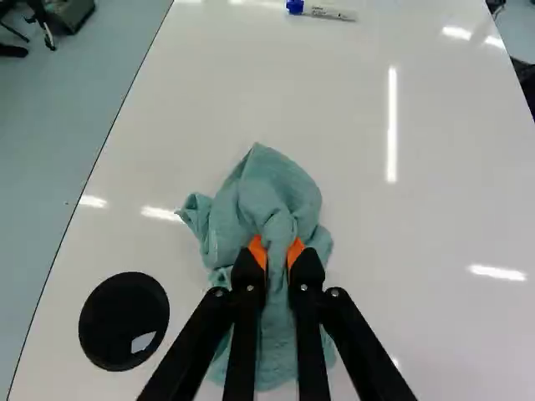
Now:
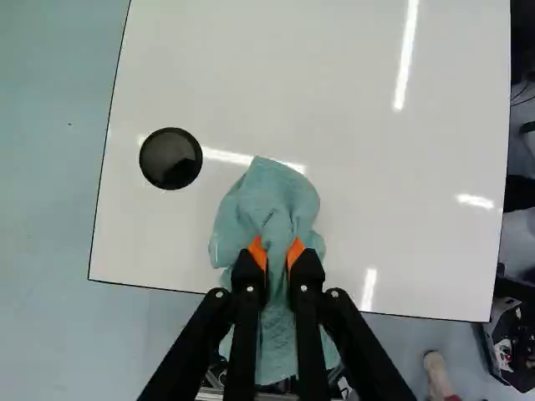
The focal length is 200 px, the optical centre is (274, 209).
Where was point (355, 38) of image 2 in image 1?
[370, 160]
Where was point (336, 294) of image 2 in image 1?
on the gripper
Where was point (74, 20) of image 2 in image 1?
[95, 112]
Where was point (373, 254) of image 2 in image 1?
out of view
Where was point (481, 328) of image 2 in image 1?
out of view
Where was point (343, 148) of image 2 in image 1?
[373, 302]
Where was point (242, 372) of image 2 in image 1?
on the gripper
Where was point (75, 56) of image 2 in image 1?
[89, 142]
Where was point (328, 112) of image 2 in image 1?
[347, 249]
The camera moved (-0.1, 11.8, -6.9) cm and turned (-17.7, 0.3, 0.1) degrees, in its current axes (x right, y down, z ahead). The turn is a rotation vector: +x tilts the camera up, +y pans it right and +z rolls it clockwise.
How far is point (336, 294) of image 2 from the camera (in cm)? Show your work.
Same point in image 1: it moves with the camera, so can't triangulate
Depth by eye ≈ 12.2 cm
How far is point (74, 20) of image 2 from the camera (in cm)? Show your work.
Same point in image 1: (95, 112)
Lens distortion: too large to triangulate
Depth by eye ≈ 102.2 cm
